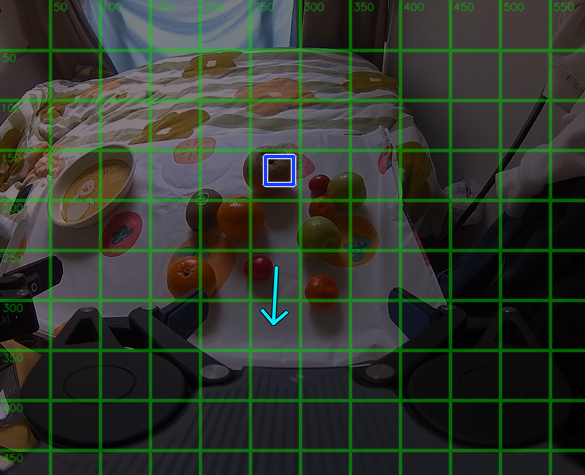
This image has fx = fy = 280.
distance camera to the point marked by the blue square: 0.37 metres.
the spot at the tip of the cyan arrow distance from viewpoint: 0.31 metres.
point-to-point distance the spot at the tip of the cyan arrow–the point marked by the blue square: 0.20 metres.
